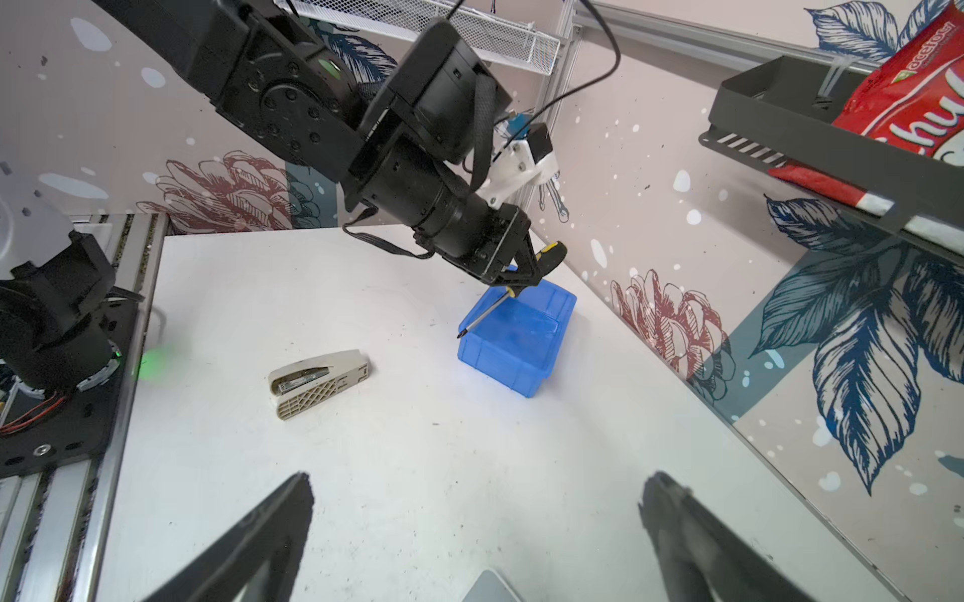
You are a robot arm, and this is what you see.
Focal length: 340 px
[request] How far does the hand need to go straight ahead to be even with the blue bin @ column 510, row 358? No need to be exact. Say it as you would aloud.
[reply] Twenty-nine centimetres
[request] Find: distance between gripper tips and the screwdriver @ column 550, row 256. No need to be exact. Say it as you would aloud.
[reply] Thirty-one centimetres
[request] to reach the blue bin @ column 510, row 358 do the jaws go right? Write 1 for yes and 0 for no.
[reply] 1
